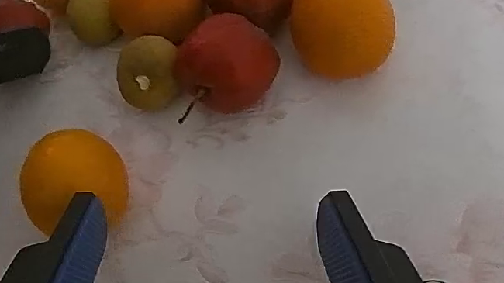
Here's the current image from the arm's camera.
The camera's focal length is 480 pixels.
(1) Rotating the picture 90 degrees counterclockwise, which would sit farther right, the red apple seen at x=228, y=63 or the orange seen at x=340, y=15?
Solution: the red apple
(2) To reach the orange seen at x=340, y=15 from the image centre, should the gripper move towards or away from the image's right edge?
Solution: towards
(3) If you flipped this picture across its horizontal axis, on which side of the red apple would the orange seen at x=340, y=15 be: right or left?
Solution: right
